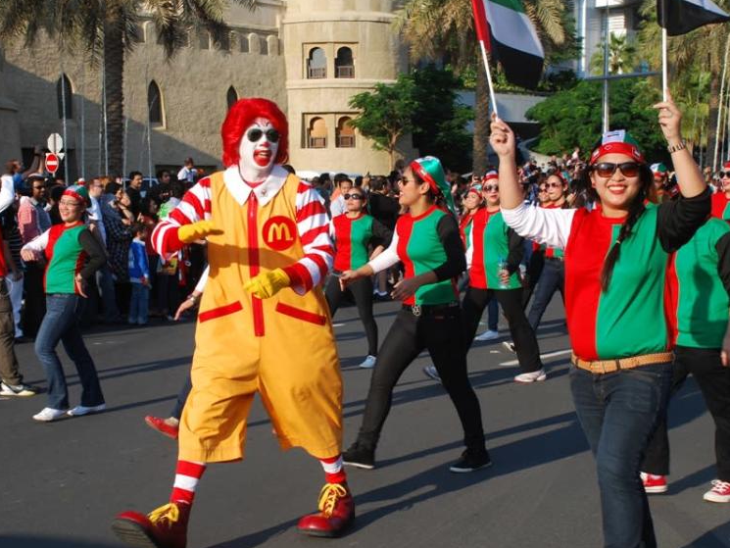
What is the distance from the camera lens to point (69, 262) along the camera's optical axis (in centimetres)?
837

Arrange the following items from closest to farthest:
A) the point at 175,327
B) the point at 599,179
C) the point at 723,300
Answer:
1. the point at 599,179
2. the point at 723,300
3. the point at 175,327

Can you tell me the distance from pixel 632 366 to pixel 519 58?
204cm

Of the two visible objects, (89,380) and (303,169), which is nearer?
(89,380)

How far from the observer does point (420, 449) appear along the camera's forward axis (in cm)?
736

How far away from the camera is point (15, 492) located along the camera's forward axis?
248 inches

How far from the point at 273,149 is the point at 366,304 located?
5507 mm

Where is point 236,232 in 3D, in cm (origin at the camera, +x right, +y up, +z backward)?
(-61, 19, -518)

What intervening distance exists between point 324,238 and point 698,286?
8.27ft

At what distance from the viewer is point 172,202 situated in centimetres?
1220

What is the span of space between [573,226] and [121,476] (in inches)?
135

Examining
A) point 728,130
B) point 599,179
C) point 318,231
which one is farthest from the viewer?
point 728,130

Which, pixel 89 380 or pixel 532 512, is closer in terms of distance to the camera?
pixel 532 512

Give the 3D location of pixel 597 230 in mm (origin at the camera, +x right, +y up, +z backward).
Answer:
(926, 172, -4433)

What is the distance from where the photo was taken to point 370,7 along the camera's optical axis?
2024 inches

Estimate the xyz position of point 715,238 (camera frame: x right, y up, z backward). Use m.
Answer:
(2.05, 0.21, -6.51)

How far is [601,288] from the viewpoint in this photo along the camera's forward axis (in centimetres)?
439

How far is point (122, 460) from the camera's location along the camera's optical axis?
705cm

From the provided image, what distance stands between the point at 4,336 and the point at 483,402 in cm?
413

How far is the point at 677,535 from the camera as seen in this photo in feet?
18.2

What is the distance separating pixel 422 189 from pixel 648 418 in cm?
300

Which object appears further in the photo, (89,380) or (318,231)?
(89,380)

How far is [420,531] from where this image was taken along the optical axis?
5.51m
